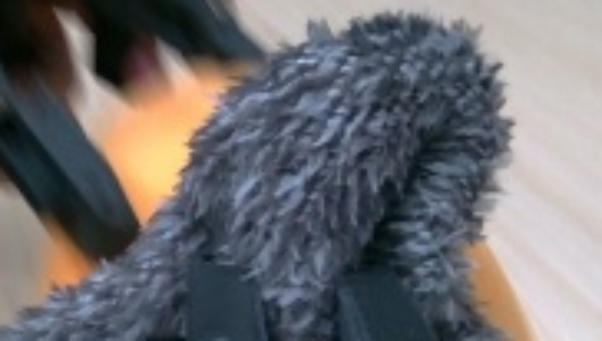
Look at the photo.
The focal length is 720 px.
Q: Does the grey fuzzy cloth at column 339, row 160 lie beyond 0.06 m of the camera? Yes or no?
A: Yes.
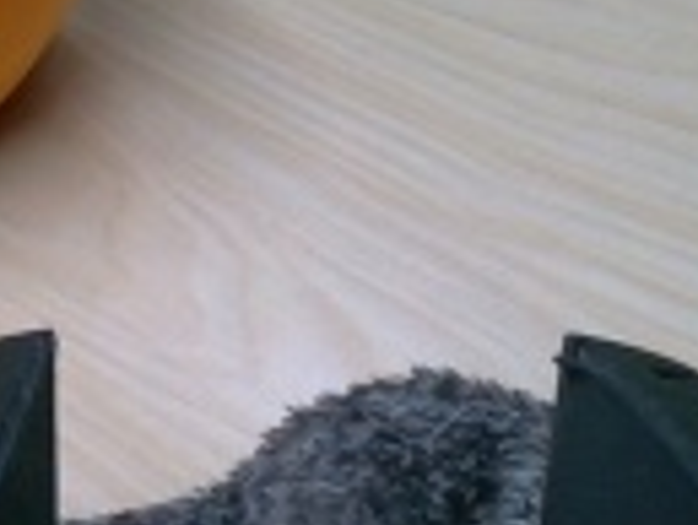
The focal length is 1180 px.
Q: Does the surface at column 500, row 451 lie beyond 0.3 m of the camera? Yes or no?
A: No.
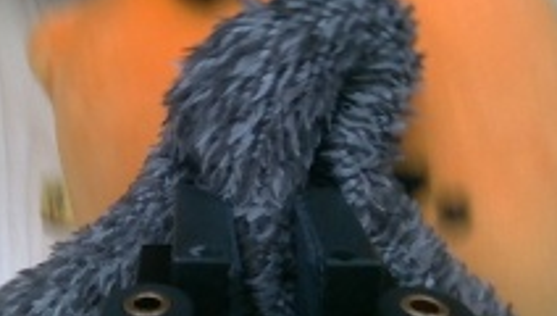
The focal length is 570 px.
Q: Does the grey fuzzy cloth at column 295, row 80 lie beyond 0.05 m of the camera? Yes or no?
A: Yes.
